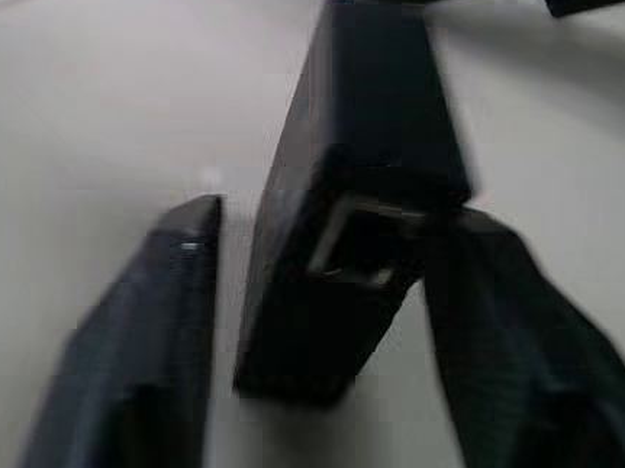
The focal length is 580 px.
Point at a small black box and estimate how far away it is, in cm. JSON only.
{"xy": [367, 167], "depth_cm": 7.2}
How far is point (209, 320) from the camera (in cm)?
8.2
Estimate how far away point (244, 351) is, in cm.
9.9
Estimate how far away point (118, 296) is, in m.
0.071
